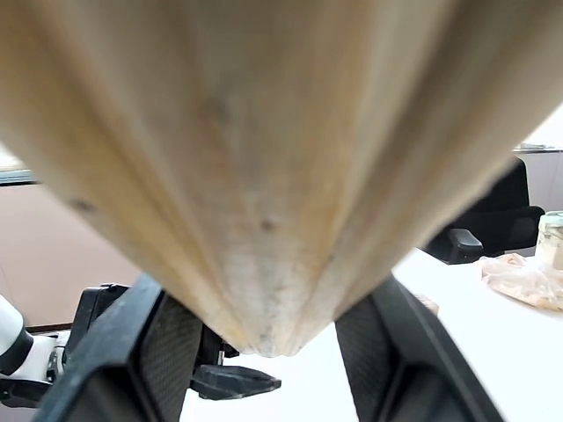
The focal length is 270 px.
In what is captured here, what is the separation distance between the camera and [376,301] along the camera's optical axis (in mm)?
54

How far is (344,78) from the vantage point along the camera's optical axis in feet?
0.174

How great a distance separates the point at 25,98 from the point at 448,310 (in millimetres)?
653

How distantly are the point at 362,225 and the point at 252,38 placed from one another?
4.4 cm

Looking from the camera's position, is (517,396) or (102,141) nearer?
(102,141)

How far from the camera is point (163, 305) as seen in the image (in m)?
0.057

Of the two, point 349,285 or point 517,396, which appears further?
point 517,396

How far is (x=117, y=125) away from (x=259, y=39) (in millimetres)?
39

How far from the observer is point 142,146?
0.064 meters

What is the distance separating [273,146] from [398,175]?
0.028 metres

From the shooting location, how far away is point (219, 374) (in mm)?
153

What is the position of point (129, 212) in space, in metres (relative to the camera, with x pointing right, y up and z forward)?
(-0.037, 0.004, 0.068)

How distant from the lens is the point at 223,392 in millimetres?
151

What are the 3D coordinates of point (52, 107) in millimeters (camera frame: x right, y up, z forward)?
(-55, 30, 66)

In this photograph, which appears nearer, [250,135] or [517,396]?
[250,135]

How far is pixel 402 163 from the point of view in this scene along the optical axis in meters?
0.058

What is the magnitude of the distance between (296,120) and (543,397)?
1.743 ft

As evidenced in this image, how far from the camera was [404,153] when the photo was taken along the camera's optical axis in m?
0.057

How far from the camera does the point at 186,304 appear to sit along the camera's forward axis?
0.066 meters

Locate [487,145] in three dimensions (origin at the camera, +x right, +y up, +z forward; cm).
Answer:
(4.7, 1.8, 6.0)

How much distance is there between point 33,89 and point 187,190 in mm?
46
